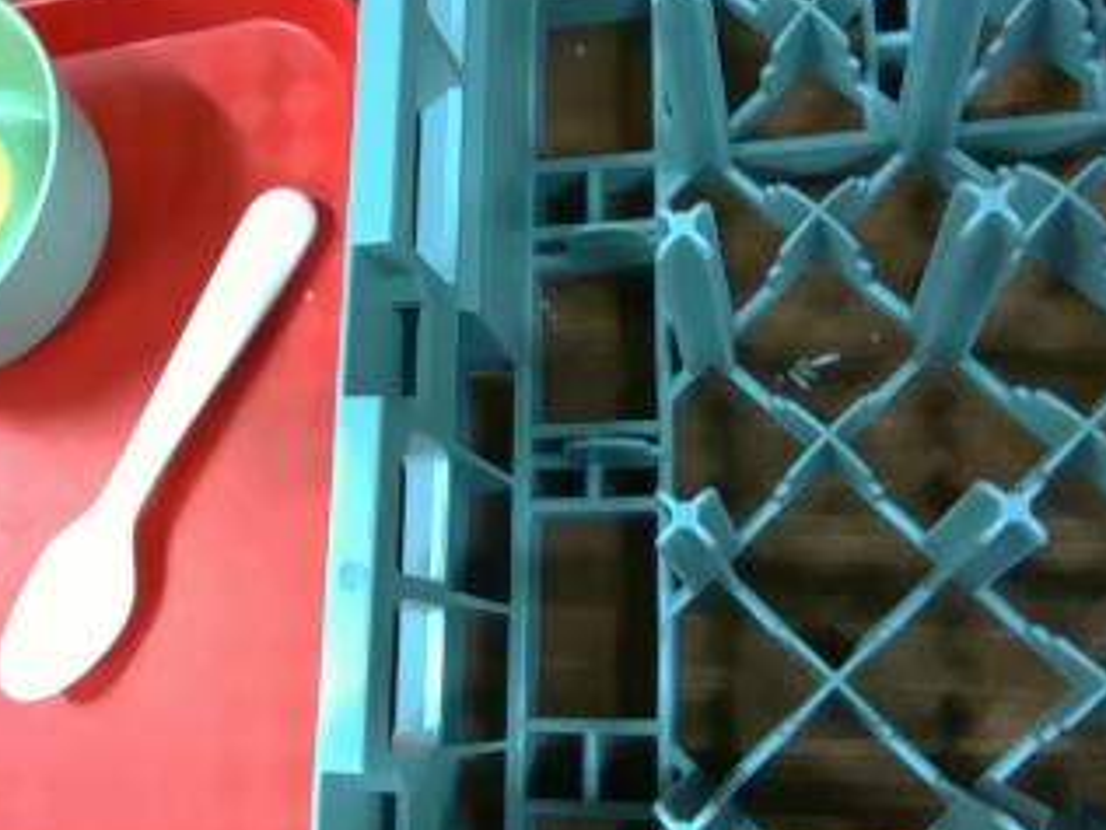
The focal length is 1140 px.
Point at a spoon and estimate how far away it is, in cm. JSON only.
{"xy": [159, 443], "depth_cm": 31.4}
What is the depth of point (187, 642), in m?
0.312
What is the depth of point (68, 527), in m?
0.330
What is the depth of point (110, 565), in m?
0.311
